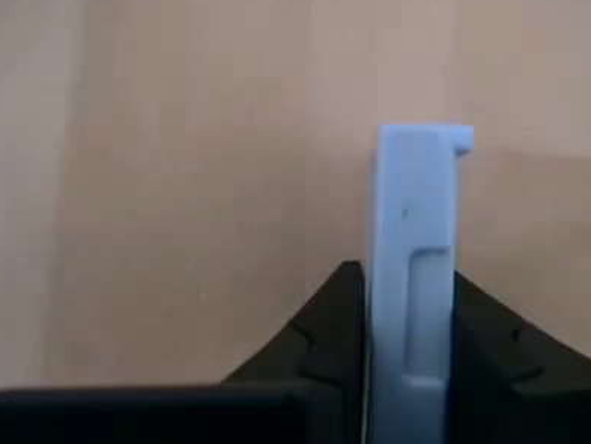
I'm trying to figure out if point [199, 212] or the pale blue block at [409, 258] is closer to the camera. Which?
It's the pale blue block at [409, 258].
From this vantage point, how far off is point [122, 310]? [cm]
Approximately 11.9 cm.
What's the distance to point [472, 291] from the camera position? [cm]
I'd estimate 8.6 cm.
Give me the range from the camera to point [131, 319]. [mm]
That's 119 mm.
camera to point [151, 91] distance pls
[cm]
Maybe 11.8 cm.
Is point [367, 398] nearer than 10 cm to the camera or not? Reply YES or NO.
YES
